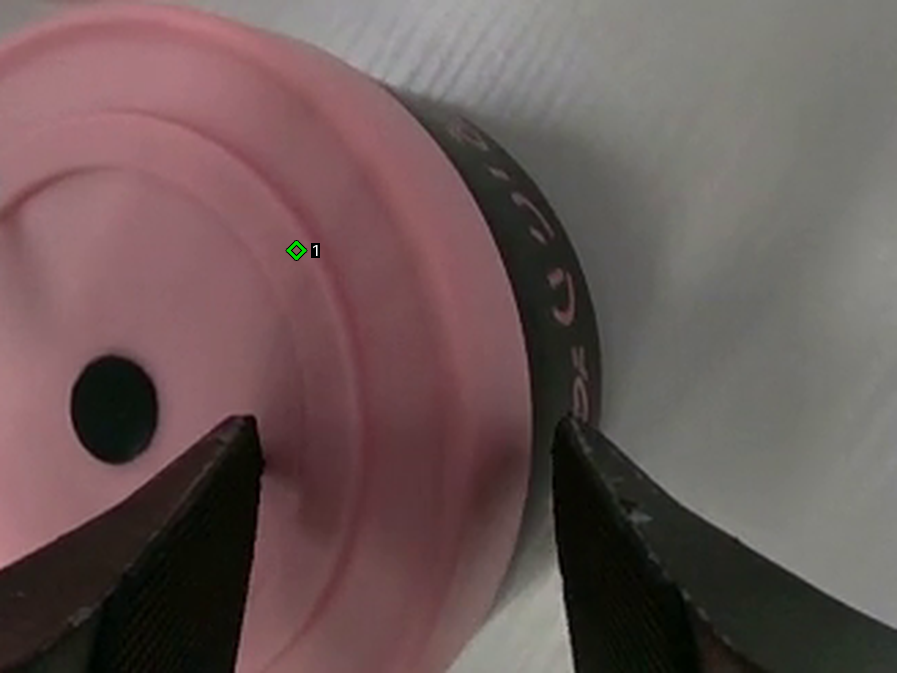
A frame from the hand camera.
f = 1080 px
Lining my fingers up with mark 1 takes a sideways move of 1.4 centimetres left.
